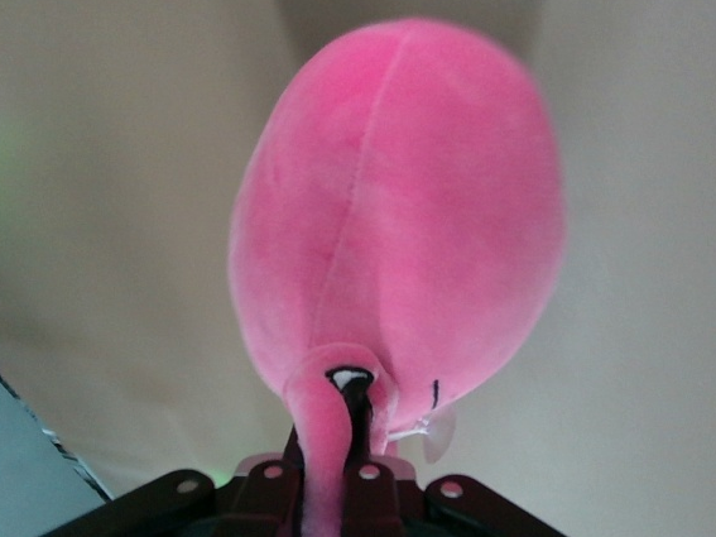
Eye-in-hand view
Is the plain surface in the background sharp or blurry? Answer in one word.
Blurry
the depth at the spot at pixel (589, 176), in cm? Reply in plain English.
Seen from the camera, the spot at pixel (589, 176) lies at a depth of 31.0 centimeters.
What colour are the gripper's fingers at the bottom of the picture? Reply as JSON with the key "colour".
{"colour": "black"}
In the actual world, the spot at pixel (589, 176) is how far from the spot at pixel (524, 8), in cm? Reply in plain English.
Between the spot at pixel (589, 176) and the spot at pixel (524, 8), the distance is 11.1 centimeters.
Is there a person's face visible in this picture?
No, there isn't.
